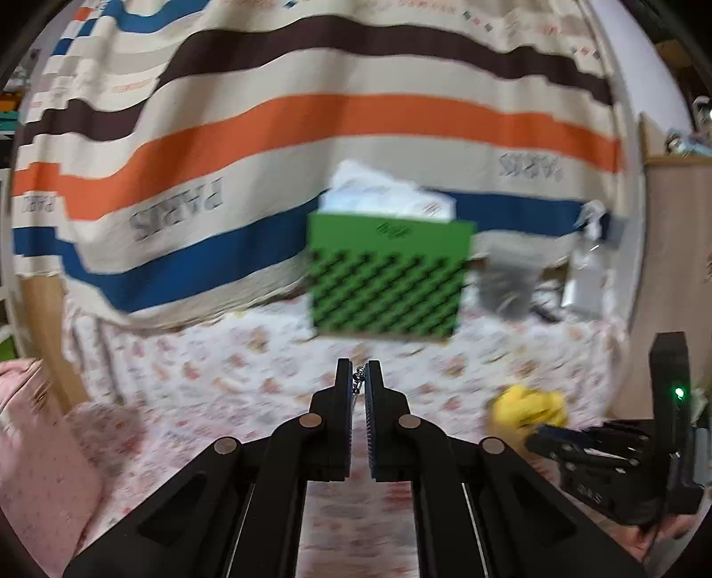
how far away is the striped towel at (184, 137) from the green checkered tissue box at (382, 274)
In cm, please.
27.5 centimetres
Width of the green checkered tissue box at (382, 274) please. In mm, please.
166 millimetres
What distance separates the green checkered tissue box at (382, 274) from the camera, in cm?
28.2 centimetres
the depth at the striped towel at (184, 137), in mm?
223 millimetres
